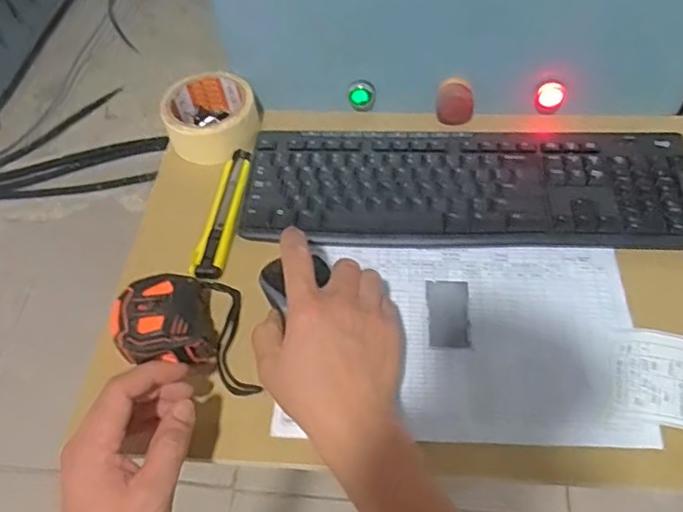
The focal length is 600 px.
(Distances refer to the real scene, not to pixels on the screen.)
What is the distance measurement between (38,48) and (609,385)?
2691 mm

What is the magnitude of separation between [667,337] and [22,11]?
2.640 meters

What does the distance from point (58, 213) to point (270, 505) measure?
1.257 m

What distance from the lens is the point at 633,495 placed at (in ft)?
4.455

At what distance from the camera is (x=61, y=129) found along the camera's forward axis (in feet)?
7.438

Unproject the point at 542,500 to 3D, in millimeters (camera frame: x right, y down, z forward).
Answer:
(467, 567, 1400)

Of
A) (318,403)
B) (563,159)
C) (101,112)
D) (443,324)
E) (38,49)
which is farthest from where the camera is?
(38,49)

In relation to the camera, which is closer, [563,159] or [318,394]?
[318,394]

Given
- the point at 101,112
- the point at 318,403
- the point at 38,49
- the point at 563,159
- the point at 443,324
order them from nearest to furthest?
the point at 318,403
the point at 443,324
the point at 563,159
the point at 101,112
the point at 38,49

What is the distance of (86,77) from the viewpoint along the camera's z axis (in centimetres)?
240.1

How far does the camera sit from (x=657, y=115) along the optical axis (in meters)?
0.637

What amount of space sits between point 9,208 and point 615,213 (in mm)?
2065

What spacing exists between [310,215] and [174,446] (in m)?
0.252

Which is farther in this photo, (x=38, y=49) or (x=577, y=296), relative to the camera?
(x=38, y=49)

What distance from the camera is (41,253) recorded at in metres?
1.964

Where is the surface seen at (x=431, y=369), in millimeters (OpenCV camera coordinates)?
(75, 93, 498)

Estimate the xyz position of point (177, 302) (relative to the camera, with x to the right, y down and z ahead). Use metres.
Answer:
(-0.137, 0.039, 0.506)

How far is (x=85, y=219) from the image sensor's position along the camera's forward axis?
2.023 metres

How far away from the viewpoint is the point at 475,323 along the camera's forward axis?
51.9 centimetres

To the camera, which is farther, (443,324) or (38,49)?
(38,49)

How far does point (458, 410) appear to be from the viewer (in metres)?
0.475

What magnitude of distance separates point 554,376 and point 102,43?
8.179ft

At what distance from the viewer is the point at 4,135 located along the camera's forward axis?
7.646 feet
